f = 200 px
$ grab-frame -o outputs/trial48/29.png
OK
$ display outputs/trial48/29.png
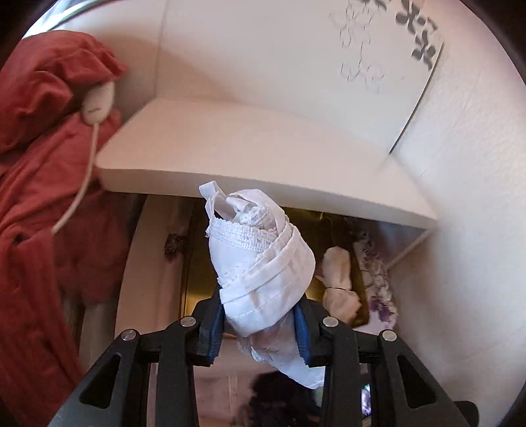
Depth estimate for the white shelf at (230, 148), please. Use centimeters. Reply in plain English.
Depth: 19.6 centimetres.

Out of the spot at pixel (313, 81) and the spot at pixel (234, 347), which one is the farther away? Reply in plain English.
The spot at pixel (313, 81) is farther.

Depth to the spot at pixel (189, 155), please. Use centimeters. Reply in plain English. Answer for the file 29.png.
It's 17.6 centimetres away.

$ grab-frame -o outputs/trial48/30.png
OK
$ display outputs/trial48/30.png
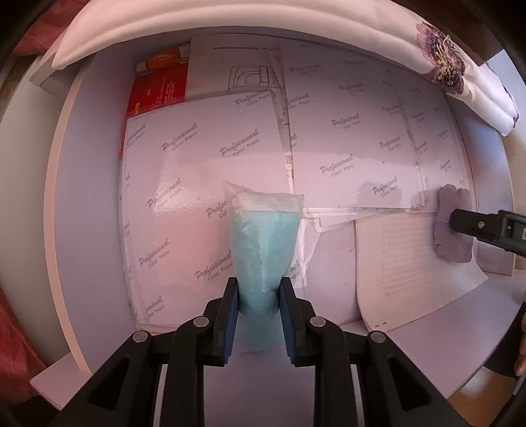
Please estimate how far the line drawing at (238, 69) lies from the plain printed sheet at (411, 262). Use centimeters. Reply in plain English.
The distance is about 23.8 centimetres.

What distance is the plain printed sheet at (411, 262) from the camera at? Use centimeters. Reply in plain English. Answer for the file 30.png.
Around 14.6 centimetres.

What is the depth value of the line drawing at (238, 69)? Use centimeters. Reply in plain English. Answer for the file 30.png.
The camera is 14.2 centimetres from the line drawing at (238, 69).

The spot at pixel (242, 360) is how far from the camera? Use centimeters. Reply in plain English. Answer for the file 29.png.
The camera is 22.6 centimetres from the spot at pixel (242, 360).

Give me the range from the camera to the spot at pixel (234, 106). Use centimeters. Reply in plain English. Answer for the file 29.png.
30.1 centimetres from the camera.

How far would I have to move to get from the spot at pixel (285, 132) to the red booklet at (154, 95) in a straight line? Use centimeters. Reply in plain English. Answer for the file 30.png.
Roughly 13.0 centimetres.

